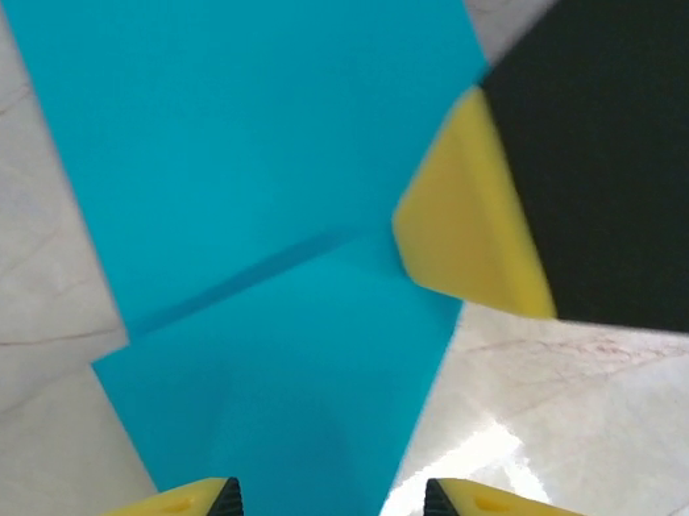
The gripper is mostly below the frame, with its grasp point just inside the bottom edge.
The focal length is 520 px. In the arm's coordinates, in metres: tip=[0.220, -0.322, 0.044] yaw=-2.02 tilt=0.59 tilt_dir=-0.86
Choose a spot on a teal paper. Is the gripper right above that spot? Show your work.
Teal paper: pixel (261, 390)
Going straight down, the gripper lands at: (302, 472)
Offset right in the picture ≈ -0.009 m
Offset up in the picture ≈ 0.019 m
Picture right, in the arm's axes = (cos(yaw), sin(yaw)) = (cos(-2.02), sin(-2.02)) = (-0.434, -0.901)
Picture up, in the arm's axes = (-sin(yaw), cos(yaw)) = (0.901, -0.434)
Move = offset right × picture right + offset up × picture up = -0.009 × (-0.434, -0.901) + 0.019 × (0.901, -0.434) = (0.021, 0.000) m
Goal = tip + move = (0.220, -0.322) + (0.021, 0.000) = (0.241, -0.322) m
Distance to move = √(0.021² + 0.000²) = 0.021 m
Lined up (within 0.02 m)? 0.021 ≥ 0.02, so no
